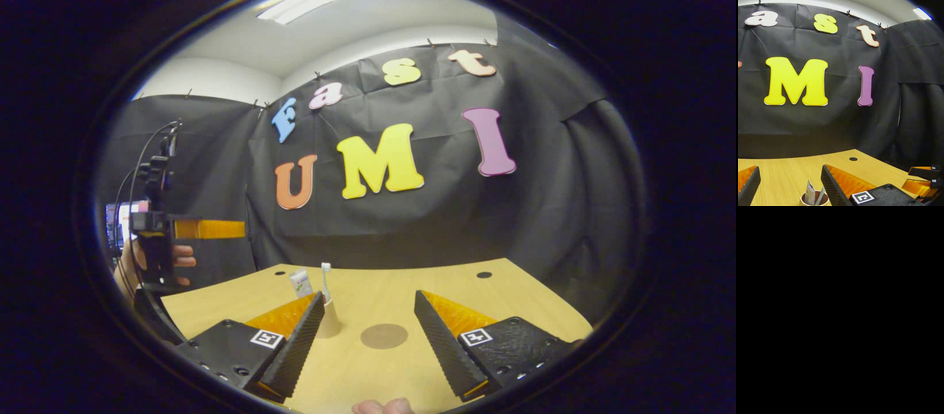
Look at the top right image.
(1) The surface at 753,163 closer than the surface at 831,149? (Y/N)
Solution: Y
(2) The surface at 782,110 closer than the surface at 812,97? (Y/N)
Solution: Y
(3) How far is the surface at 753,163 from the surface at 764,157 in mm? Just the number.
Solution: 87
(4) Tell me the distance from the camera to the surface at 759,134. Use mm. Just the number.
Solution: 491
(5) How far is the surface at 764,157 from where the picture was taken in mm? Just the number.
Solution: 492
(6) Are the camera and the surface at 871,172 less than 300mm apart? (Y/N)
Solution: N
